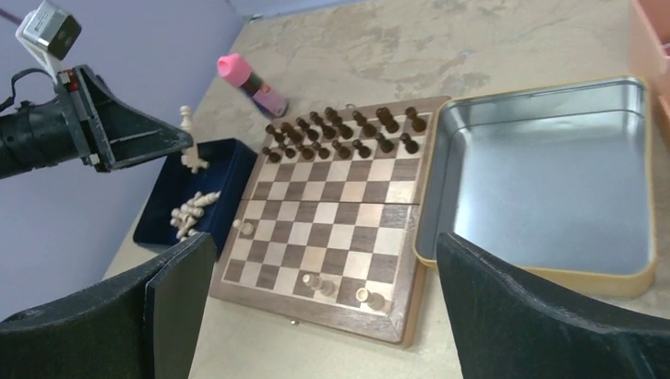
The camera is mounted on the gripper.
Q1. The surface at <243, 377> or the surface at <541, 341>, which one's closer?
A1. The surface at <541, 341>

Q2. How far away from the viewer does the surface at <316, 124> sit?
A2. 52.8 cm

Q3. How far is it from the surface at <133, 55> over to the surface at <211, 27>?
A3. 19.7 cm

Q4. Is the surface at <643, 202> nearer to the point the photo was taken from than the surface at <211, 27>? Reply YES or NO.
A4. YES

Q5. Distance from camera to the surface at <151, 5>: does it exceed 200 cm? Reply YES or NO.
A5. NO

